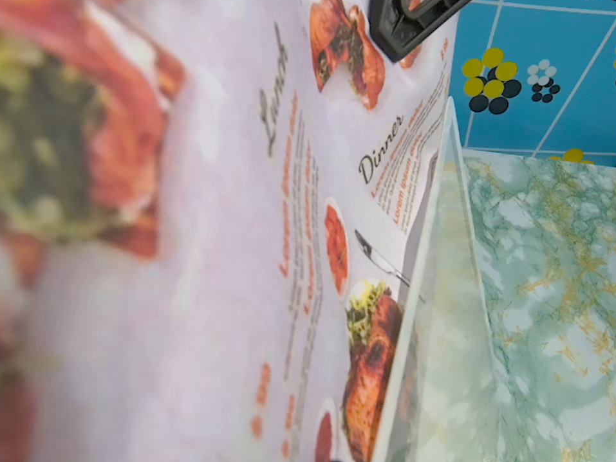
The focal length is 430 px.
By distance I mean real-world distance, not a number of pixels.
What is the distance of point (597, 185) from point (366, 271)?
61.2 centimetres

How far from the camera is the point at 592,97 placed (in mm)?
656

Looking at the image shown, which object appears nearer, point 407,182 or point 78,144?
point 78,144

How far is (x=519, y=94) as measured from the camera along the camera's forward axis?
668 millimetres

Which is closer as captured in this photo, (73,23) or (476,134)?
(73,23)

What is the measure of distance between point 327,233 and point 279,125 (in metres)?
0.043

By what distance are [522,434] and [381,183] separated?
342 millimetres

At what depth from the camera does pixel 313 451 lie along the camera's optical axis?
3.29 inches

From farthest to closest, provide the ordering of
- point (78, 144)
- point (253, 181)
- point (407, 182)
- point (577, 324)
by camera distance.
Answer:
point (577, 324), point (407, 182), point (253, 181), point (78, 144)

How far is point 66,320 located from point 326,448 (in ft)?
0.207

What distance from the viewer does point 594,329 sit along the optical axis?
476mm

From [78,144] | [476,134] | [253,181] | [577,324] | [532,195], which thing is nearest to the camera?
[78,144]

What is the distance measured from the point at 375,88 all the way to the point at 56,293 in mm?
146

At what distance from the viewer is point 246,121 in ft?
0.231

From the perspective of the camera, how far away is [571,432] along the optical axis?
403 millimetres

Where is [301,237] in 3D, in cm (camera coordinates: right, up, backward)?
(-0.2, -0.1, -9.1)

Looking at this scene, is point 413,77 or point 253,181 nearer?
point 253,181

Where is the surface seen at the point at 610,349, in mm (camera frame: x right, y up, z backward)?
(308, -115, -462)

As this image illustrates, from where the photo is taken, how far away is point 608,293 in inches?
20.04

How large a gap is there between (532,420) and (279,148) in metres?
0.428

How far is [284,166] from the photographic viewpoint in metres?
0.085

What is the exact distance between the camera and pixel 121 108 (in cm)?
5.0

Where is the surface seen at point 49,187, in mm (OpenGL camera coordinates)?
(-28, 4, -45)
